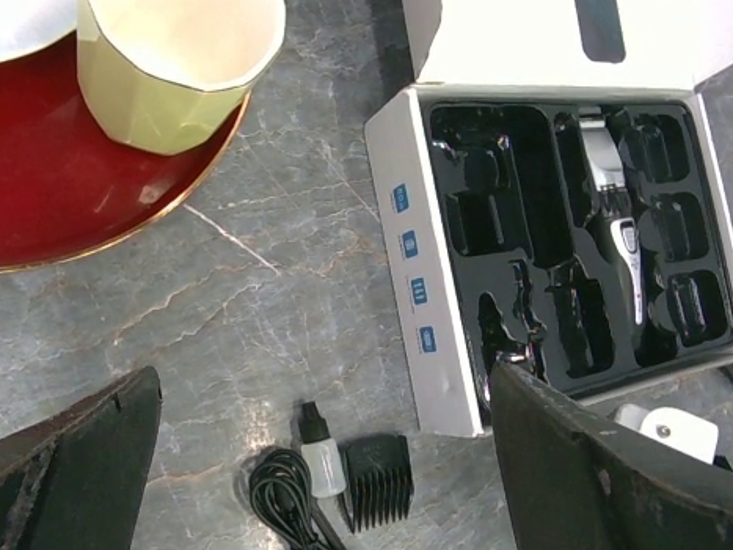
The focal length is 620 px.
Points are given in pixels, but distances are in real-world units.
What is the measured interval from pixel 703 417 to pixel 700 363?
105 millimetres

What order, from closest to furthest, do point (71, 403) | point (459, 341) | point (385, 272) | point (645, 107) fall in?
point (71, 403)
point (459, 341)
point (385, 272)
point (645, 107)

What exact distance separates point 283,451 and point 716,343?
335mm

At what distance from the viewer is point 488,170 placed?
432mm

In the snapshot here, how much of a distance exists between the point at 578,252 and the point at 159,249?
0.269 m

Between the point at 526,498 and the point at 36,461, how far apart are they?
0.088 meters

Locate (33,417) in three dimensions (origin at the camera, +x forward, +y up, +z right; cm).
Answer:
(29.7, -7.2, -16.8)

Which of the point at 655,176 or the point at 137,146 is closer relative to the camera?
the point at 137,146

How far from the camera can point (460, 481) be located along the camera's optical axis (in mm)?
408

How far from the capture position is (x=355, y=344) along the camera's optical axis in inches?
15.29

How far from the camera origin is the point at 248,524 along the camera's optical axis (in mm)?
338

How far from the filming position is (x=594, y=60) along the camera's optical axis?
44.0 centimetres

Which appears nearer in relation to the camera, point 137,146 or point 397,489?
point 137,146

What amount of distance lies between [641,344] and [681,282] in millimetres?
66

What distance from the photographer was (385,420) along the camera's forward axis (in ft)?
1.277

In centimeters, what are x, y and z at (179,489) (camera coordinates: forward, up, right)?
(32.4, -11.7, -10.2)

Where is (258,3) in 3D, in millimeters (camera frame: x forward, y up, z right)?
(272, 118, -48)

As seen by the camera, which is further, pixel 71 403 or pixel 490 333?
pixel 490 333

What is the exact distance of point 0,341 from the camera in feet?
0.973

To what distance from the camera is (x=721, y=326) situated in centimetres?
47.5

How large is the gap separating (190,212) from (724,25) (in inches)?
16.01

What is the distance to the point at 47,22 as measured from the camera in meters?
0.291

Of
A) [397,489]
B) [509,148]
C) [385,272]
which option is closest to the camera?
[397,489]
